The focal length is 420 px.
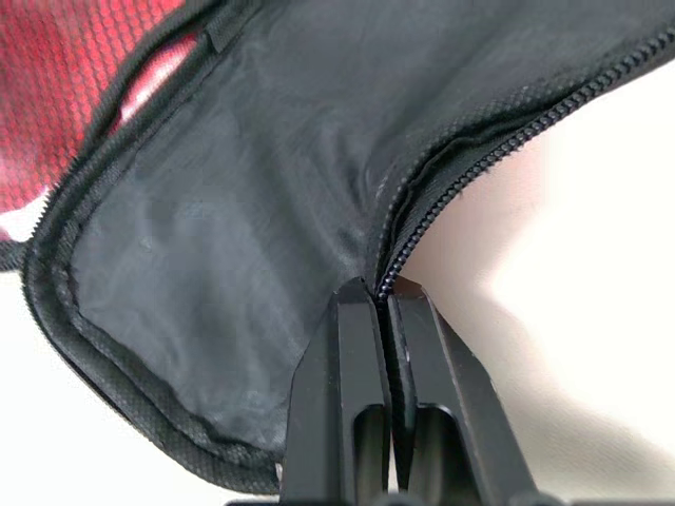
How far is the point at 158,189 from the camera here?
0.405 ft

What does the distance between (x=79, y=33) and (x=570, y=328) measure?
175 mm

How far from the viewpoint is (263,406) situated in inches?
3.97

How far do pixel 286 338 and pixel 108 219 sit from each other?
0.07 metres

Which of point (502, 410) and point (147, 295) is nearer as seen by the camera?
point (502, 410)

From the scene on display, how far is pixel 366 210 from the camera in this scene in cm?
10.1

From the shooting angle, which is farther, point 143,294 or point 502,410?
point 143,294

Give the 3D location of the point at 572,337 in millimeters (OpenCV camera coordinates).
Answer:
(57, 20, 99)

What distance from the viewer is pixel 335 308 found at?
0.248 feet

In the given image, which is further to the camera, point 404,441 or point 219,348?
point 219,348

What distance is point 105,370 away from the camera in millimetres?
113

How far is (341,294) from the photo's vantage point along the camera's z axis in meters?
0.08

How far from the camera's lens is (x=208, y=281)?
0.369 ft

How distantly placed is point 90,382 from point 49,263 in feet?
0.14

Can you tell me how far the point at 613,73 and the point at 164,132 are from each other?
113 mm

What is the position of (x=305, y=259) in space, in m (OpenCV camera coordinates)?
(-0.007, 0.002, 0.106)

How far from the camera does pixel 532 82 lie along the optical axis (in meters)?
0.07

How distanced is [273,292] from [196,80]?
71 millimetres

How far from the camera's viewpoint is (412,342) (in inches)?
2.71

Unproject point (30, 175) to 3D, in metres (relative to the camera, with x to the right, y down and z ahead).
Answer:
(-0.103, -0.027, 0.140)

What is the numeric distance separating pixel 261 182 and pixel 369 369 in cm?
6.6
